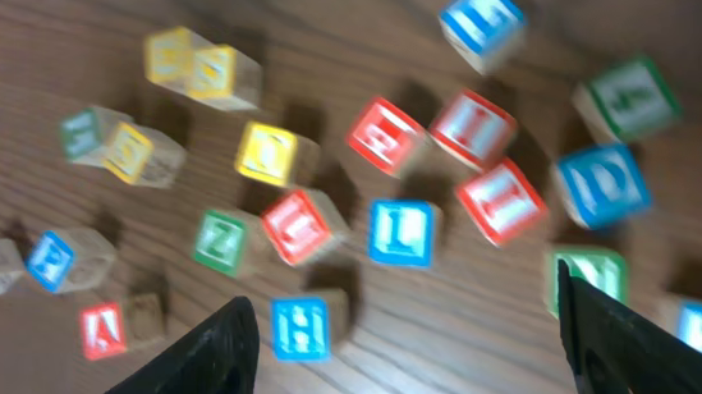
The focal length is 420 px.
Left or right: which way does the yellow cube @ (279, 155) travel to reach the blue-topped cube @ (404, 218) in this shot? right
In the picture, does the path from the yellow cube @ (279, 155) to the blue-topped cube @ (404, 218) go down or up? down
